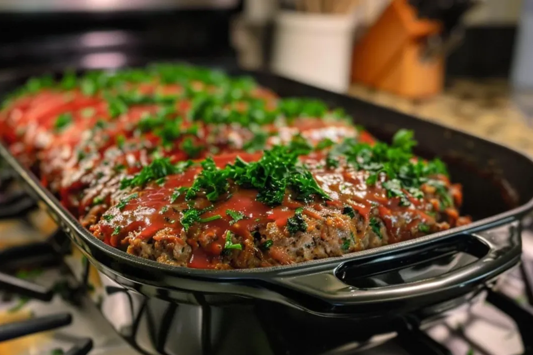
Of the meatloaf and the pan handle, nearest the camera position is the pan handle.
